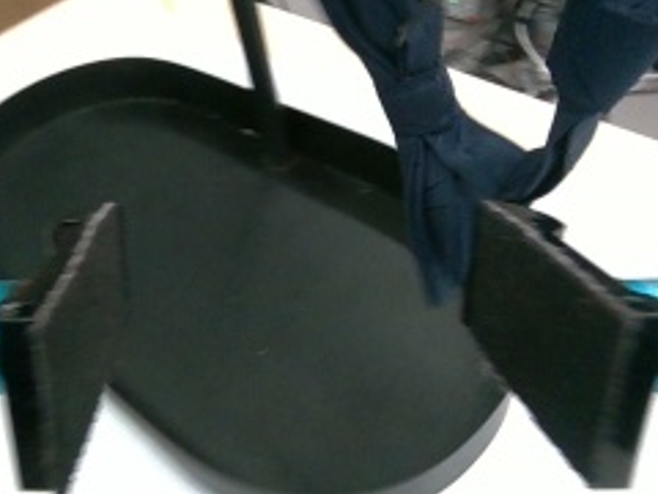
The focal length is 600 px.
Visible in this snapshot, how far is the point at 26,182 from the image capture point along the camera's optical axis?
1.008 ft

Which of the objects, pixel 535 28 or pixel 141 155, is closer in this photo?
pixel 141 155

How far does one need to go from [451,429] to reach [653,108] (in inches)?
53.68

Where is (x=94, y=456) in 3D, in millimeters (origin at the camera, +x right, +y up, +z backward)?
(-86, -77, -212)

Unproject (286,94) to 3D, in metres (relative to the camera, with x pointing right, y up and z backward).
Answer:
(-0.027, 0.095, -0.369)

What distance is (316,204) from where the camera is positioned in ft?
0.927

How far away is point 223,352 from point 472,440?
0.099 metres

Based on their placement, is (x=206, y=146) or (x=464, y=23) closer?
(x=206, y=146)

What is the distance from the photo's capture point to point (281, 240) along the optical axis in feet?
0.889

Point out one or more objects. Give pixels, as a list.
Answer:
- dark blue knotted cloth (451, 141)

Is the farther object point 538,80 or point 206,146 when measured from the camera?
point 538,80

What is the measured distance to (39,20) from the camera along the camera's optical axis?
47.3 centimetres

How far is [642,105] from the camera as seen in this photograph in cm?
136.8

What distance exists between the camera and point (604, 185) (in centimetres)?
29.4

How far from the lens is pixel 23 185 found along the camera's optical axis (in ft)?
1.005

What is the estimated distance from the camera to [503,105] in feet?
1.152

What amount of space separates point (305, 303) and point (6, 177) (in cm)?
19.2

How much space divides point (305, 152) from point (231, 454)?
149mm
